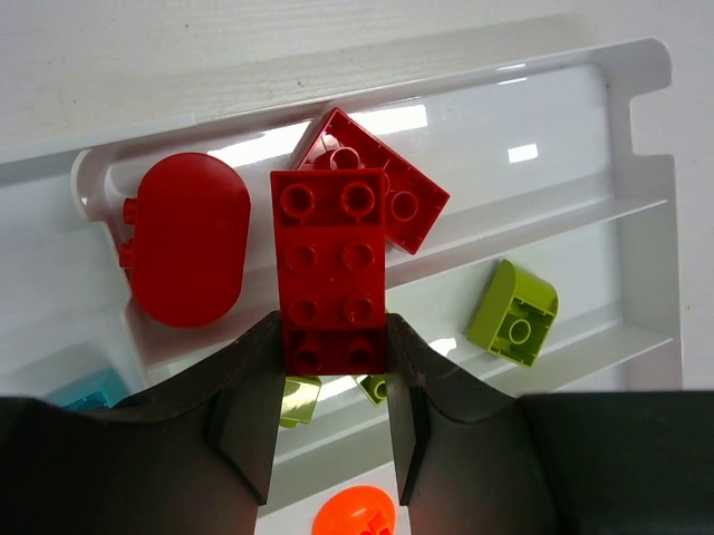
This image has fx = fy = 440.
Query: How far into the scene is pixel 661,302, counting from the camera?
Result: I'd say 24.6 centimeters.
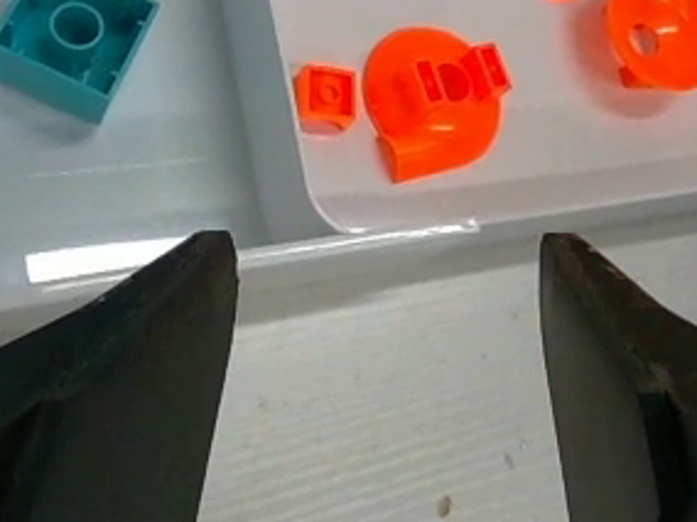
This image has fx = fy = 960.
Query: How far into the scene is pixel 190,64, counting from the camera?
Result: I'd say 27.4 centimeters.
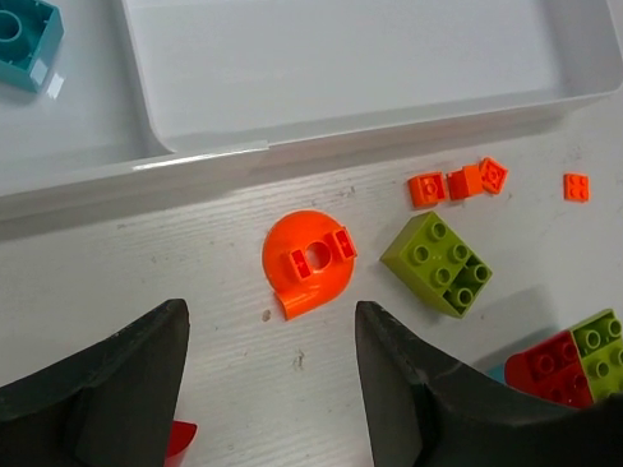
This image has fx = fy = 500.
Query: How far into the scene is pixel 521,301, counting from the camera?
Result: I'd say 28.8 centimeters.
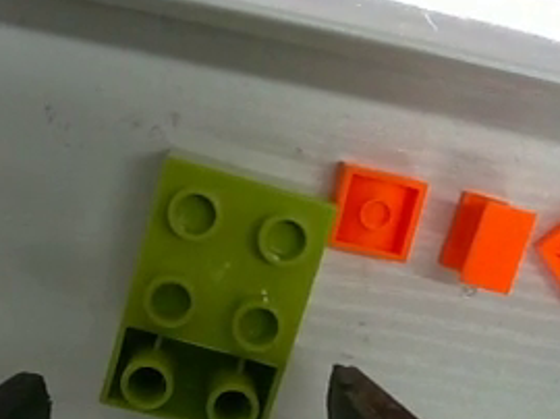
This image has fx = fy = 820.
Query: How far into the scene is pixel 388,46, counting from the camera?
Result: I'd say 15.5 centimeters.
